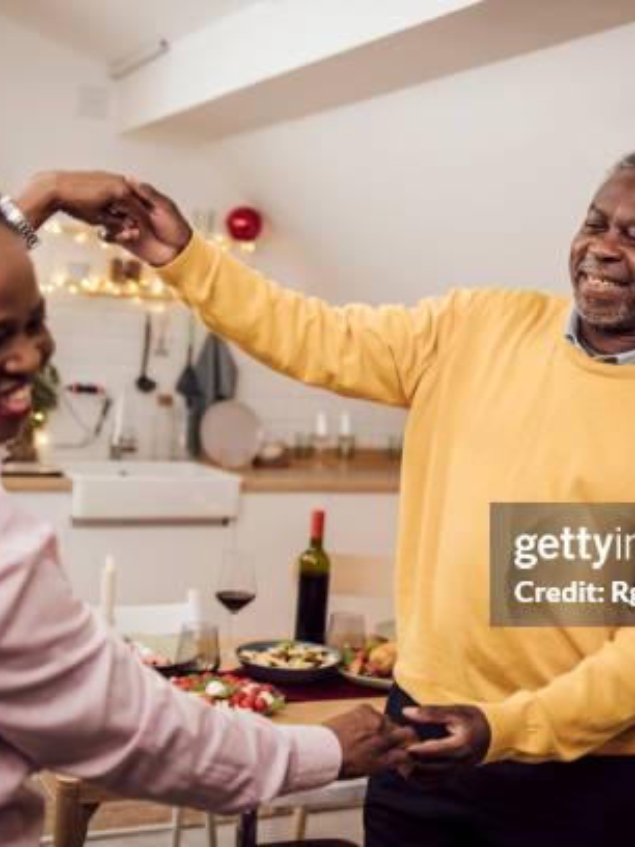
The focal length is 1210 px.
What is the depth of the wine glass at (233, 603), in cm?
263.3
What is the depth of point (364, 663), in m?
2.512
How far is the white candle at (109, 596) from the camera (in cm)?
256.6
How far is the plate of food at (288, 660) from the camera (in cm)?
253.9
